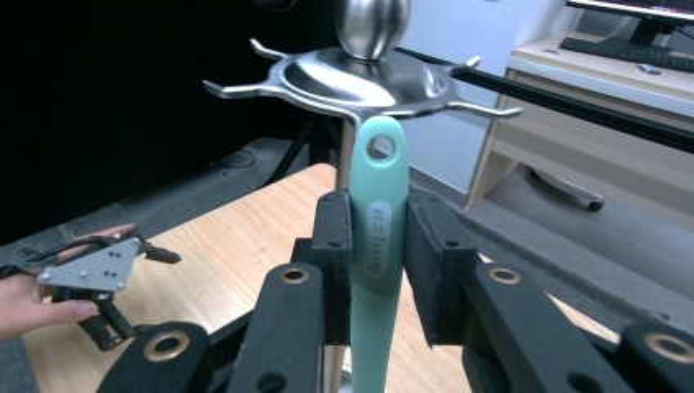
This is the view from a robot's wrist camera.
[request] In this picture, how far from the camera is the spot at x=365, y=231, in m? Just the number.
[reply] 0.105
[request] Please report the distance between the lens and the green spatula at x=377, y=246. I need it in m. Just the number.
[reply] 0.107
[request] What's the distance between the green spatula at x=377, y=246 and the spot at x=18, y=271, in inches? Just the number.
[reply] 17.1
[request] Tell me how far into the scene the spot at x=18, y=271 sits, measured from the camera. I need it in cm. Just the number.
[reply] 36.3
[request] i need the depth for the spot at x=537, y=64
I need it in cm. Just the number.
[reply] 124.7
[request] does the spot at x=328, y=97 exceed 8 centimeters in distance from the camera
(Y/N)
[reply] Y.
